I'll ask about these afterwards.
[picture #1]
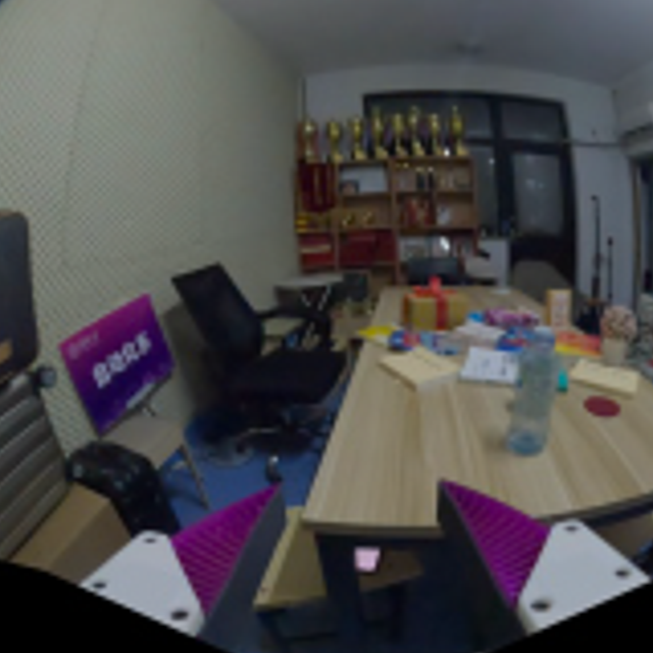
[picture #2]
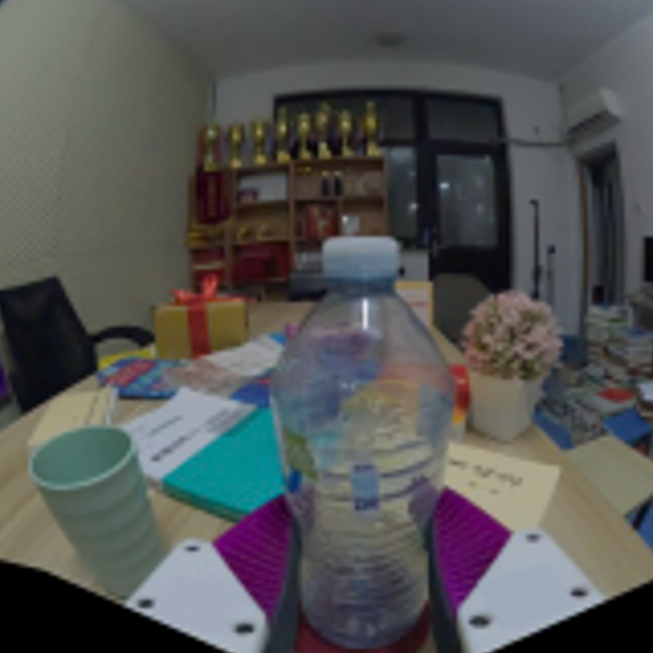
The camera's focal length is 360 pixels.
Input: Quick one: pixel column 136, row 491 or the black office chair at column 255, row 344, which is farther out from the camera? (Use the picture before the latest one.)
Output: black office chair at column 255, row 344
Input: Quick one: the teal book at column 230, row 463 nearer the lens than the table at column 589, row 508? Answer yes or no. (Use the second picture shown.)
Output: No.
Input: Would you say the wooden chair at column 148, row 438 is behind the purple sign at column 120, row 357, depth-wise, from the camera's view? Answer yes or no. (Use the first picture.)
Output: No.
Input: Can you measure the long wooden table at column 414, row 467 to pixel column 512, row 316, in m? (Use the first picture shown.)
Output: 0.90
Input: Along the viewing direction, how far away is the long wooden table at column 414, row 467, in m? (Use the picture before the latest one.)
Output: 0.53
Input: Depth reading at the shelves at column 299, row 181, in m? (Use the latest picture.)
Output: 3.21
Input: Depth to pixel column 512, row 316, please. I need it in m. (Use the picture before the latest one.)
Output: 1.19
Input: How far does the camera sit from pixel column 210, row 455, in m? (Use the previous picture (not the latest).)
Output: 1.89
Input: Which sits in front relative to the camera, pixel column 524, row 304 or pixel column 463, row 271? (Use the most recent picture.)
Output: pixel column 524, row 304
